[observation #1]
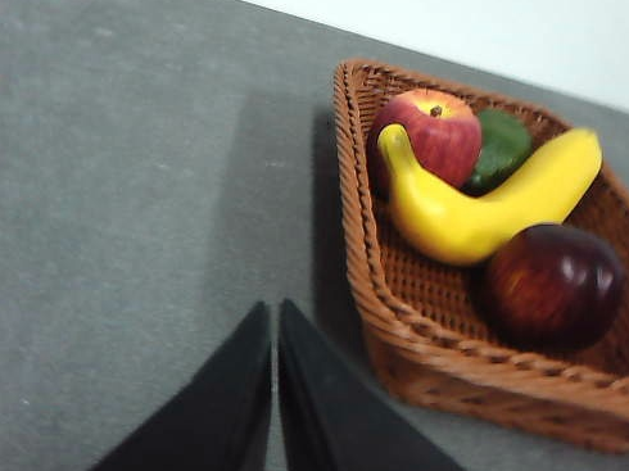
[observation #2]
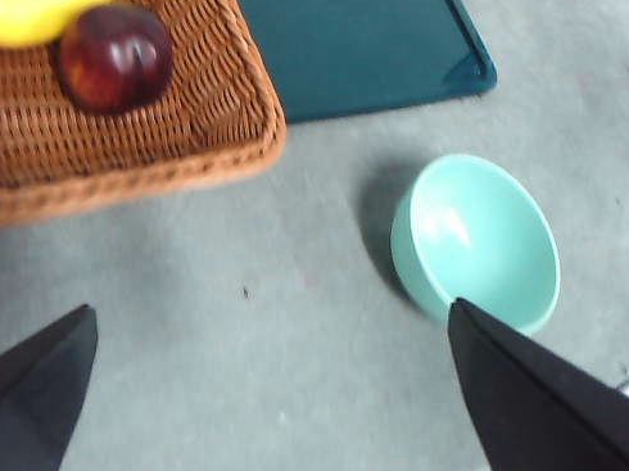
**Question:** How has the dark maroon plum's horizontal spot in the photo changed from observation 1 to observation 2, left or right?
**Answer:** left

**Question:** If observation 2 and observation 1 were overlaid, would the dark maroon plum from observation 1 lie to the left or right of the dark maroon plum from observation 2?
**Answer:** right

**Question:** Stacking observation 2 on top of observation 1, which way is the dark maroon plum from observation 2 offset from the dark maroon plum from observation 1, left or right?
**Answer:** left

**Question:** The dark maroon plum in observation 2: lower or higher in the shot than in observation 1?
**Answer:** higher

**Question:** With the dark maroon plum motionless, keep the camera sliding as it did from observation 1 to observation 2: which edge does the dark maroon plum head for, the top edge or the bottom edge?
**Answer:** the top edge

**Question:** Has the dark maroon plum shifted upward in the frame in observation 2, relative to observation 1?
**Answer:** yes

